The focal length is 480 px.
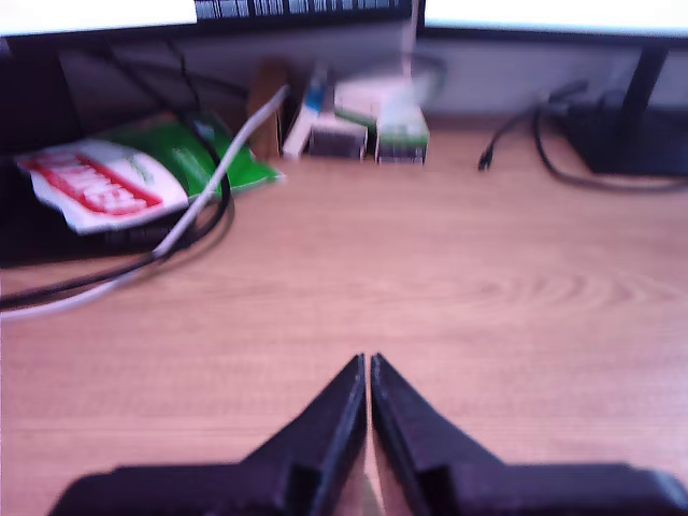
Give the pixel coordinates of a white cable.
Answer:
[216, 183]

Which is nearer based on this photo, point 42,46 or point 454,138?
point 42,46

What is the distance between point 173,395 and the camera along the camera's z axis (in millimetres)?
248

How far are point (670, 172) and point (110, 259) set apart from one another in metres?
0.475

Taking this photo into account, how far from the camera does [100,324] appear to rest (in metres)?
0.286

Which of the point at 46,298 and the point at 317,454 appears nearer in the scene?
the point at 317,454

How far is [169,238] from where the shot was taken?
13.30 inches

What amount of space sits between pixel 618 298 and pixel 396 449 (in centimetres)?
27.8

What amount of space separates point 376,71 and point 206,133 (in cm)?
18.4

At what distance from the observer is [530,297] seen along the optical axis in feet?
1.027

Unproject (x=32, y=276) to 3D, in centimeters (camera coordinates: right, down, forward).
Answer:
(-20.7, 0.8, 31.7)

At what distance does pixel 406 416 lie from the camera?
0.095 meters

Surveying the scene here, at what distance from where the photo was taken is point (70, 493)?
56mm

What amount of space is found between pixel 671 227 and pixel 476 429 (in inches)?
10.32

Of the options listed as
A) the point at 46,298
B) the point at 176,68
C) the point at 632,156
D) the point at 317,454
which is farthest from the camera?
the point at 176,68

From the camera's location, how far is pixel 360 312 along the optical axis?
0.980 ft

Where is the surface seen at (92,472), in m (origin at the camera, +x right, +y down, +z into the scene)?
(-0.115, 0.092, 0.216)

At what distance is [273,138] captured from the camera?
0.462m
